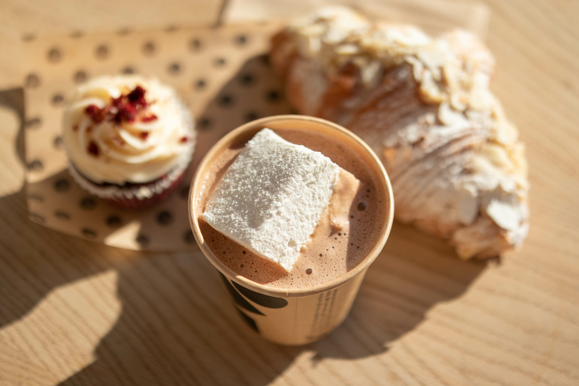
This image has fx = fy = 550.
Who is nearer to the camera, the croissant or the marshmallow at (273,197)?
the marshmallow
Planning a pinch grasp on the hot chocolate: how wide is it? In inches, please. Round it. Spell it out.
three inches
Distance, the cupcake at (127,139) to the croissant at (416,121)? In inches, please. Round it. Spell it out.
six inches
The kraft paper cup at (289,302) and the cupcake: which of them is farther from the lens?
the cupcake
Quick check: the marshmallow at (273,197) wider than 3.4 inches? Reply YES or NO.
NO
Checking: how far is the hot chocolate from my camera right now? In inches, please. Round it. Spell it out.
nine inches
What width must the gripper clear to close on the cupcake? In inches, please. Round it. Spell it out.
three inches
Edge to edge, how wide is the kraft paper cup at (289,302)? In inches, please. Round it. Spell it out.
four inches
